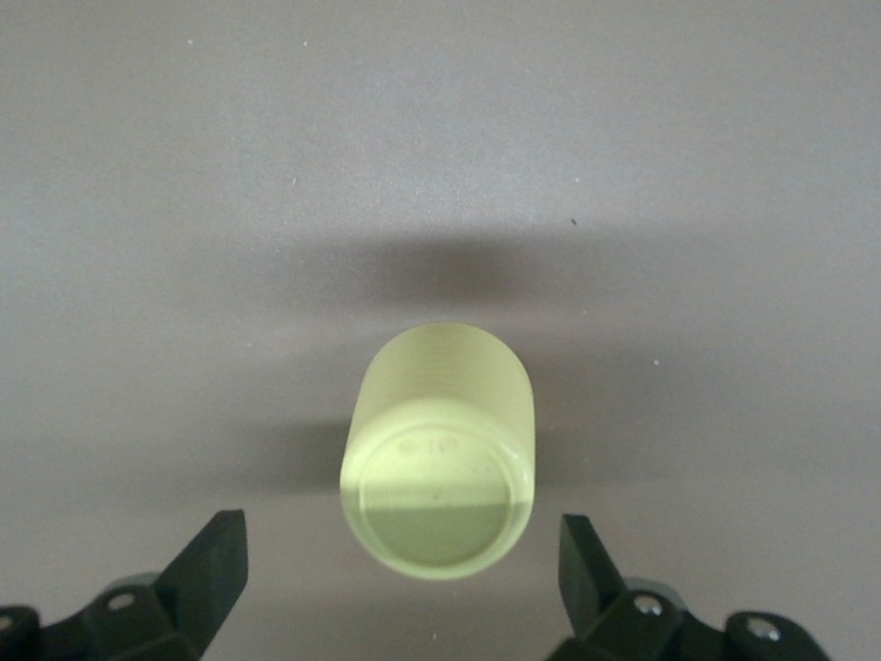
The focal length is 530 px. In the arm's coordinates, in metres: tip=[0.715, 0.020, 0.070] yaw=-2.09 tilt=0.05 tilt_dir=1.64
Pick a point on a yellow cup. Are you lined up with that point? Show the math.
Yellow cup: pixel (438, 462)
Going straight down, the gripper lands at: (408, 526)
Gap right in the picture ≈ 0.010 m
Gap up in the picture ≈ 0.027 m
Picture right, in the arm's axes = (cos(yaw), sin(yaw)) = (cos(-2.09), sin(-2.09)) = (-0.496, -0.868)
Picture up, in the arm's axes = (-sin(yaw), cos(yaw)) = (0.868, -0.496)
Move = gap right × picture right + gap up × picture up = 0.010 × (-0.496, -0.868) + 0.027 × (0.868, -0.496) = (0.018, -0.022) m
New position = tip + move = (0.715, 0.020) + (0.018, -0.022) = (0.733, -0.002) m
Length of the move = √(0.018² + (-0.022)²) = 0.028 m
Lined up (within 0.02 m)? 0.028 ≥ 0.02, so no
